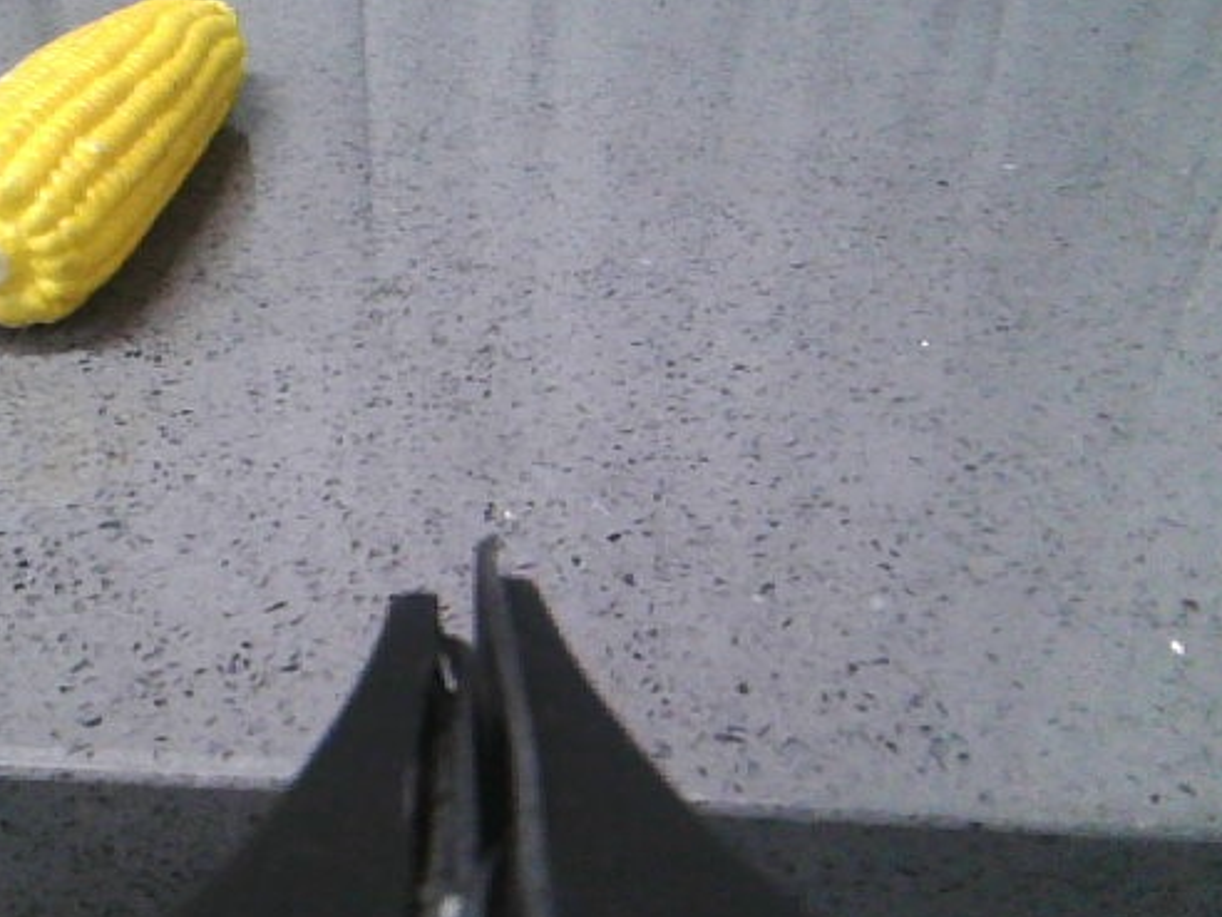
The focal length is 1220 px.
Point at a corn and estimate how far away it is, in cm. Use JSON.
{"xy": [36, 187], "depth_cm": 26.7}
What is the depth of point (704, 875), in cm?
6.9
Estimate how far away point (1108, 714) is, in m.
0.193
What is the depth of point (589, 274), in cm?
31.2
